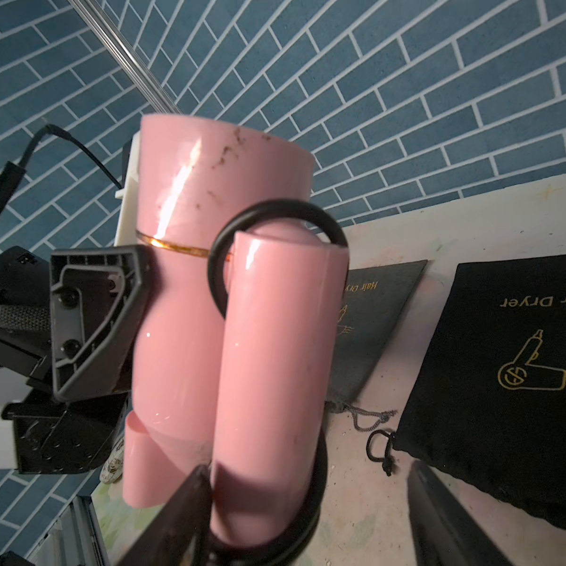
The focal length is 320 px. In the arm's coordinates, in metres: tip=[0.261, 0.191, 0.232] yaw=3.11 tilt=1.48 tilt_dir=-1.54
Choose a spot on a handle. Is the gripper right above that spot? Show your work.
Handle: pixel (271, 367)
Going straight down, the gripper lands at: (304, 474)
Error right in the picture ≈ 0.012 m (as if seen from straight overhead; perspective puts the point's pixel left of the landing spot)
Error up in the picture ≈ 0.008 m
Picture right, in the arm's axes = (cos(yaw), sin(yaw)) = (cos(3.11), sin(3.11)) = (-1.000, 0.032)
Picture up, in the arm's axes = (-sin(yaw), cos(yaw)) = (-0.032, -1.000)
Move = error right × picture right + error up × picture up = 0.012 × (-1.000, 0.032) + 0.008 × (-0.032, -1.000) = (-0.012, -0.008) m
Target = tip + move = (0.261, 0.191) + (-0.012, -0.008) = (0.249, 0.183) m
Length of the move = √((-0.012)² + (-0.008)²) = 0.014 m
Lined up (within 0.02 m)? 0.014 < 0.02, so yes
